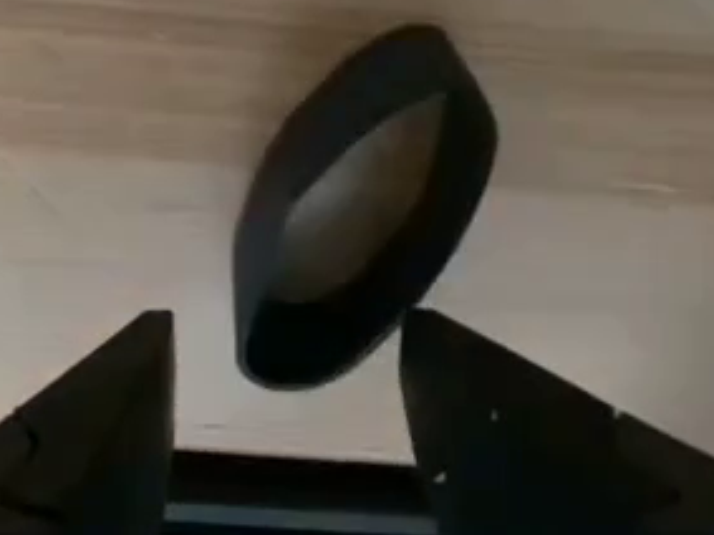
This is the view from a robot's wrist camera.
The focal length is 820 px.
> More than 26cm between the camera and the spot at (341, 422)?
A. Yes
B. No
B
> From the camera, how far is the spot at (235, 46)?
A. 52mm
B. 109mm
B
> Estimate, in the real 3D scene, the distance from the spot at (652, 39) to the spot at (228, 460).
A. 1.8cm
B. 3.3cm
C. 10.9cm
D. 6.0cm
C
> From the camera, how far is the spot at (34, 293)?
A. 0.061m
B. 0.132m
B
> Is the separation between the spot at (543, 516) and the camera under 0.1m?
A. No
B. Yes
B
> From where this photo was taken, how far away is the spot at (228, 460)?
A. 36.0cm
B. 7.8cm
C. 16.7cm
C
